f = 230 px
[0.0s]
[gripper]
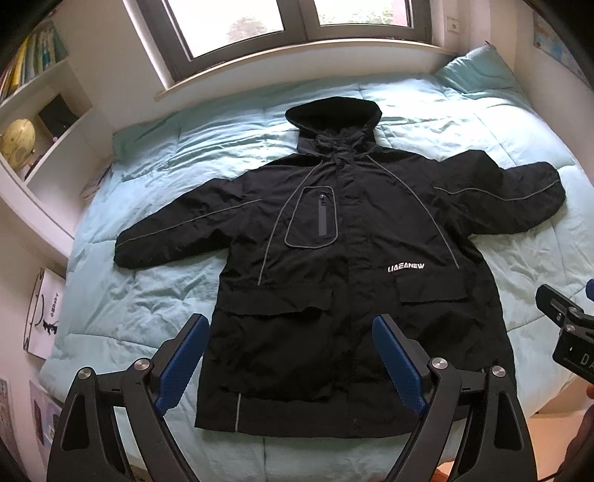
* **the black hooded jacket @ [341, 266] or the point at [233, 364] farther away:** the black hooded jacket @ [341, 266]
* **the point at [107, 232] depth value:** 59.0 cm
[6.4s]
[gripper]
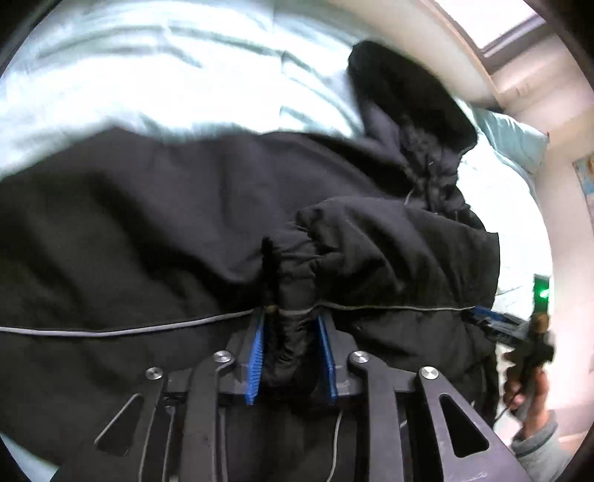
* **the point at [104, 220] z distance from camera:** 8.6 cm
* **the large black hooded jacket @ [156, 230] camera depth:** 9.7 cm
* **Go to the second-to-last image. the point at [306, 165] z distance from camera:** 54.7 cm
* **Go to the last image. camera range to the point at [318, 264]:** 10.5 cm
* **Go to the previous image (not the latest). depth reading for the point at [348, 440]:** 24.2 cm
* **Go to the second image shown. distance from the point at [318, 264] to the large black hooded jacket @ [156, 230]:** 8.0 cm
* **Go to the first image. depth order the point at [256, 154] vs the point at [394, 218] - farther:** the point at [256, 154]
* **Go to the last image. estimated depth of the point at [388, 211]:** 12.3 cm
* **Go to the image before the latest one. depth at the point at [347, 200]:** 47.0 cm
